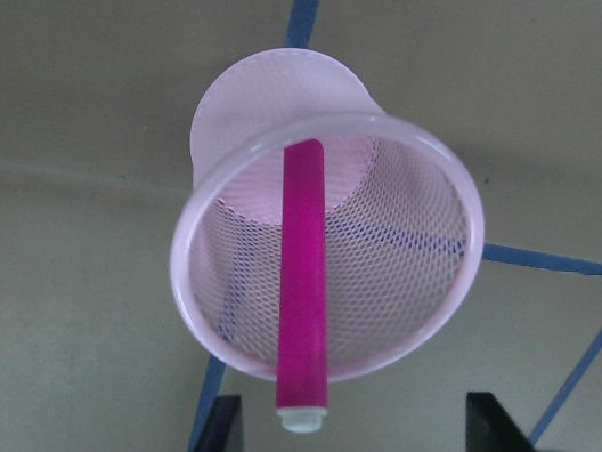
Q: between pixel 35,349 and the pink pen seen at 301,295 which is further from camera
A: Pixel 35,349.
Q: What's the distance to pixel 450,284 from the camera position? Report lengths in cm.
A: Approximately 16.6 cm.
Q: For this image, determine the depth of pixel 209,313. Report lengths in cm.
A: Approximately 16.0 cm.
Q: What's the range from the camera to pixel 522,179? Report lengths in cm.
A: Approximately 26.4 cm.
Q: is pixel 184,440 closer than 10 cm to the camera
True or false?
A: False.
Q: What's the z-distance of pixel 211,217 from the camera? Report lengths in cm.
A: Approximately 21.9 cm.
